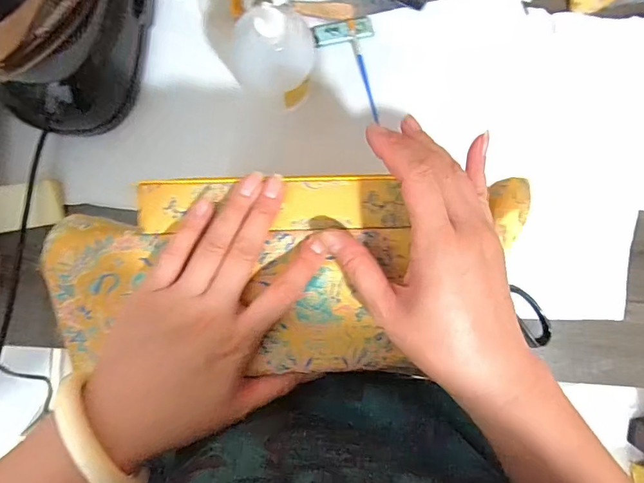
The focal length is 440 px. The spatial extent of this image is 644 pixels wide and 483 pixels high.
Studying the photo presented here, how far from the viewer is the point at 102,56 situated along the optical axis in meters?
0.46

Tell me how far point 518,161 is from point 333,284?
469 millimetres

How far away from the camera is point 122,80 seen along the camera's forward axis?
484mm

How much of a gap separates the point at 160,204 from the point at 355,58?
0.34 meters

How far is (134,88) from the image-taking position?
0.50 metres

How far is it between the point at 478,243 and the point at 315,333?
11.8 cm

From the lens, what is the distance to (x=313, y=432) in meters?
0.27

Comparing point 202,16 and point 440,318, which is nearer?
point 440,318

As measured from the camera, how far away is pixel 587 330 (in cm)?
56.5

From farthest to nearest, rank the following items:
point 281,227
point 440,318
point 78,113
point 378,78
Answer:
point 378,78 → point 78,113 → point 281,227 → point 440,318

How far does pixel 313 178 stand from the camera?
0.948 feet

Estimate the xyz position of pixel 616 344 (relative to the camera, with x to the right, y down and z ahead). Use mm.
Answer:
(378, 132, 568)

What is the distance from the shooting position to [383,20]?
20.53 inches

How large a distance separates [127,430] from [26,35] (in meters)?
0.35

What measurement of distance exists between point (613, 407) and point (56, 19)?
167.2 cm

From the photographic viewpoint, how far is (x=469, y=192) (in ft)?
0.84

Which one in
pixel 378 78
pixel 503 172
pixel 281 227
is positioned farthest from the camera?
pixel 503 172

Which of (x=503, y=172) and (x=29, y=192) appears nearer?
(x=29, y=192)

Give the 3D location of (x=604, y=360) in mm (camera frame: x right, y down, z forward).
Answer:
(362, 152, 567)

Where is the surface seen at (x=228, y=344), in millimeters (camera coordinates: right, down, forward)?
(-55, 61, 263)

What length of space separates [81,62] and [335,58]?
0.27 metres

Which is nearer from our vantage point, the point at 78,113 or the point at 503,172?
the point at 78,113

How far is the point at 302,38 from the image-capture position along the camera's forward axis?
403mm
